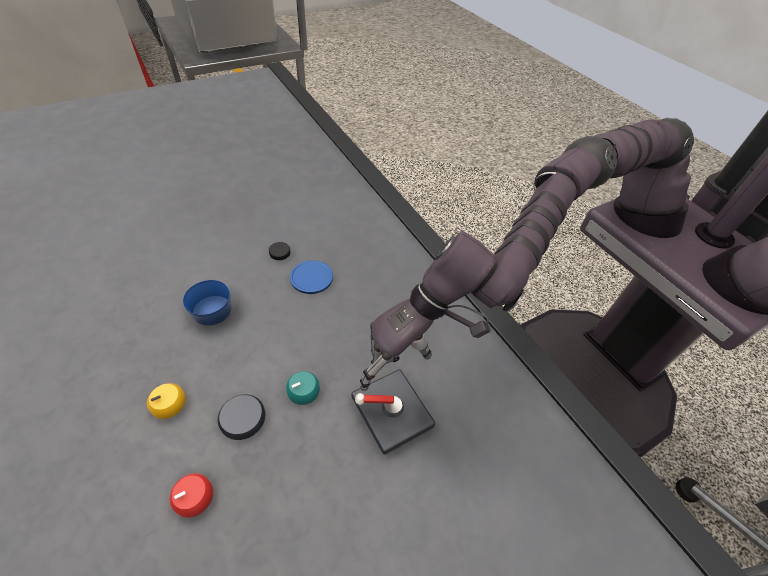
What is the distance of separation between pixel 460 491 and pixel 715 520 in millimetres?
1339

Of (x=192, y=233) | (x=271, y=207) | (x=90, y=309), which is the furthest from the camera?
(x=271, y=207)

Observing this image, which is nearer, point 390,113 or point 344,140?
point 344,140

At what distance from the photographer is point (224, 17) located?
1.899 metres

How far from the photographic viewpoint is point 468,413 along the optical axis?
34.98 inches

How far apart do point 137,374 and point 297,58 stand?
5.774 feet

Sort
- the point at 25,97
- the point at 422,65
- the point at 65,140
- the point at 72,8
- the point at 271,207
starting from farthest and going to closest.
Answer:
1. the point at 422,65
2. the point at 25,97
3. the point at 72,8
4. the point at 65,140
5. the point at 271,207

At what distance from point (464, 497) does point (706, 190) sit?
101.4 cm

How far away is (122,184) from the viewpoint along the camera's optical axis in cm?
130.0

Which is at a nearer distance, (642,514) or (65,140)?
(642,514)

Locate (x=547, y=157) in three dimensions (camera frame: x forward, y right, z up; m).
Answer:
(2.971, 1.131, 0.903)

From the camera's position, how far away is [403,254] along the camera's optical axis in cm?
117.6

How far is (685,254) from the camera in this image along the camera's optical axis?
1029 mm

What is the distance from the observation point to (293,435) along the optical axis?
0.838m

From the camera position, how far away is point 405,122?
3.165 meters

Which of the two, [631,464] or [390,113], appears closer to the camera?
[631,464]

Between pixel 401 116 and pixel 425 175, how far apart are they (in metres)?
0.744

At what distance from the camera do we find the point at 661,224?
3.423ft

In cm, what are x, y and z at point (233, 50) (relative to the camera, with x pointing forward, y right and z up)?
(201.5, -70.6, 111.4)

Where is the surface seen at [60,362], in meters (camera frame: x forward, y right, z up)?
(0.910, -0.685, -0.158)

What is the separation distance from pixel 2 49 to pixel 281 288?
282.1cm

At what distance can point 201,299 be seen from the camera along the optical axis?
103.4 centimetres

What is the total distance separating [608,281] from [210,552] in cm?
216.6
